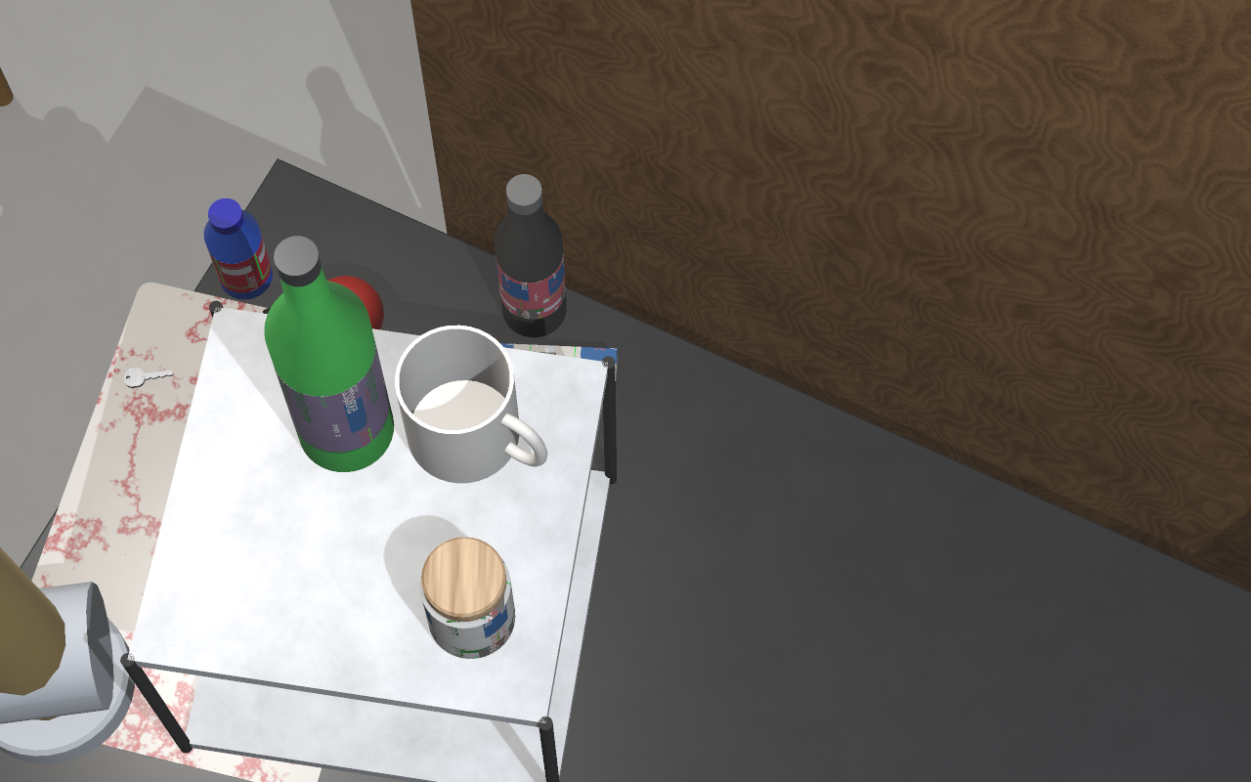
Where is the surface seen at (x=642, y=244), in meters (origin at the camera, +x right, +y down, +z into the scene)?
(0.020, -0.168, 2.681)

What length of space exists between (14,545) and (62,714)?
0.999m

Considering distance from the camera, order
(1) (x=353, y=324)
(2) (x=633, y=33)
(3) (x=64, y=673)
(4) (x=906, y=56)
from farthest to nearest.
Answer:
(2) (x=633, y=33)
(4) (x=906, y=56)
(3) (x=64, y=673)
(1) (x=353, y=324)

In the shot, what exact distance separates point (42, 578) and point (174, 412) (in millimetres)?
191

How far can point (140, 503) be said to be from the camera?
209.6 cm

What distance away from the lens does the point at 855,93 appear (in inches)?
85.98

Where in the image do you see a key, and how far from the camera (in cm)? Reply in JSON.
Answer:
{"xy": [142, 376], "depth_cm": 214.1}

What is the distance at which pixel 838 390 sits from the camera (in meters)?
2.778

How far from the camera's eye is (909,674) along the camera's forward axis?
203.3 cm

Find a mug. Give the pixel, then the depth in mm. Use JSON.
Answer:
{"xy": [459, 398], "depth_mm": 1853}

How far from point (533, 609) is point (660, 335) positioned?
0.446m

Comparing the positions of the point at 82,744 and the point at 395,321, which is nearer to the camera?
the point at 82,744

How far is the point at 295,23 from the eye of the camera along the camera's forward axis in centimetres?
318.6

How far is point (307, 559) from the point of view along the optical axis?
71.00 inches

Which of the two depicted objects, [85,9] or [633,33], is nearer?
[633,33]

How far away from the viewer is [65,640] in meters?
1.896

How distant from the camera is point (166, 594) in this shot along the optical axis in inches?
70.56

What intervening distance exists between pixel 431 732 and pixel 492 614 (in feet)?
1.091

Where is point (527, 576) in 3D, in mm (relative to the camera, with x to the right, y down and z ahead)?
(-76, 142, 1798)
